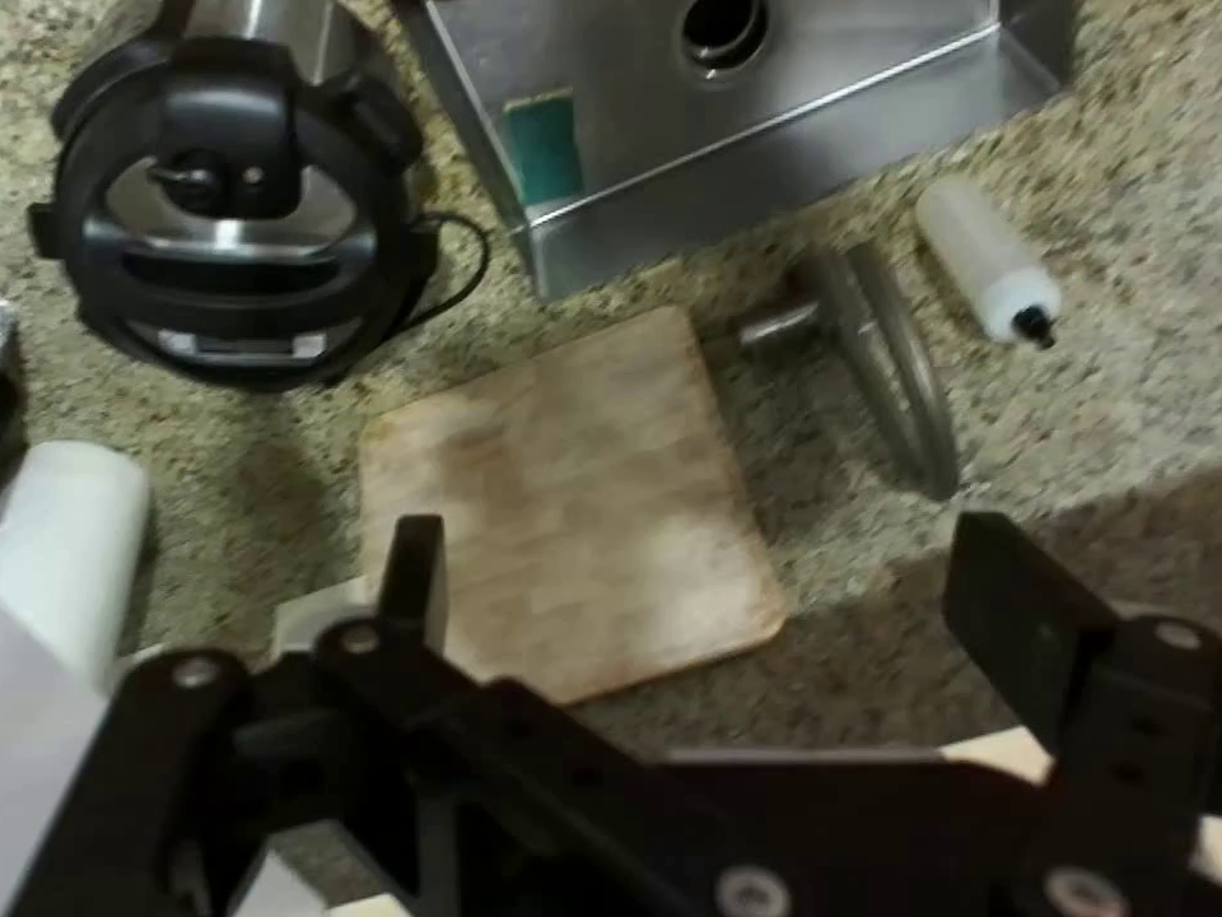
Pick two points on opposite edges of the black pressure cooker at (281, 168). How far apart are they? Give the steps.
True size ≈ 23.9 cm
Edges: (77, 297), (397, 96)
Apparent size = √((397 - 77)² + (297 - 96)²) = 378 px
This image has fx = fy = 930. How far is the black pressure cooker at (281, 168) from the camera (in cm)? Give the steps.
Distance = focal length × true size / apparent size = 930 × 23.9 / 378 = 58.8 cm
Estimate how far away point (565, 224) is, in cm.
103.6
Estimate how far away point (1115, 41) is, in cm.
81.8
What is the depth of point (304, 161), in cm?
55.6
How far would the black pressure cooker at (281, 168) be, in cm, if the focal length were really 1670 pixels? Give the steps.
Distance = focal length × true size / apparent size = 1670 × 23.9 / 378 = 105.6 cm
